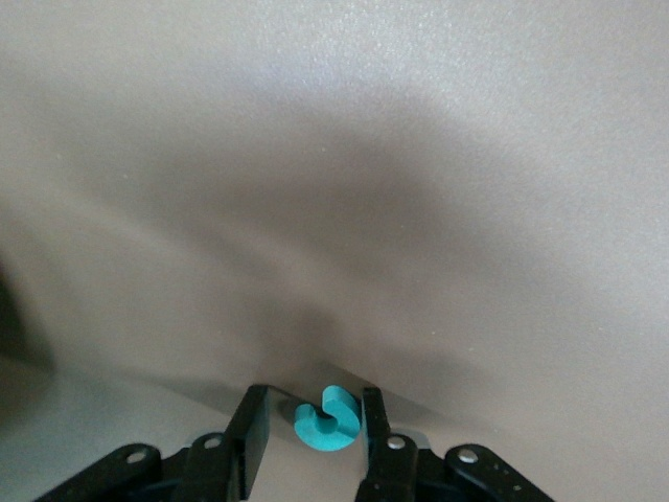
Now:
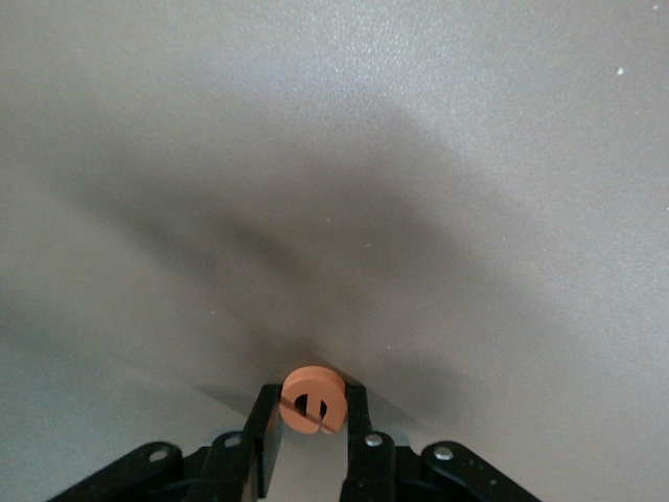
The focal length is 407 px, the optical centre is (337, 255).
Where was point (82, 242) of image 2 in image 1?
[210, 374]
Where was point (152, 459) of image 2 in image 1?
on the gripper
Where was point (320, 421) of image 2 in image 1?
out of view
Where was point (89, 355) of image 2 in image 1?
hidden
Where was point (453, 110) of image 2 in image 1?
[544, 227]
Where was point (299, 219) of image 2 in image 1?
[405, 334]
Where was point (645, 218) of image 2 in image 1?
out of view
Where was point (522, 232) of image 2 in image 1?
[616, 321]
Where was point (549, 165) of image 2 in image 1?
[640, 262]
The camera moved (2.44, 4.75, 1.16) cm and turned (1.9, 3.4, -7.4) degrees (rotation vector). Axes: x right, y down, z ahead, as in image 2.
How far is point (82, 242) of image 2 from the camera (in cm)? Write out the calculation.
Match in image 1: (210, 374)
Lens distortion: small
With the camera's turn undone = (210, 374) rotated by (-1.9, -3.4, 7.4) degrees = (166, 372)
Parallax in y = 372 - 242 = 130 px
Pixels from centre = 372 - 255 = 117 px
Depth = (focal length * move down - pixels from centre * move ahead) / parallax = (407 * 4.75 - 117 * 1.16) / 130 = (1933.25 - 135.72) / 130 = 1797.53 / 130 = 13.8 cm
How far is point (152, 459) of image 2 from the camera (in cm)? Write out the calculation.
Match in image 1: it moves with the camera, so can't triangulate
Estimated depth ~ 10.6 cm
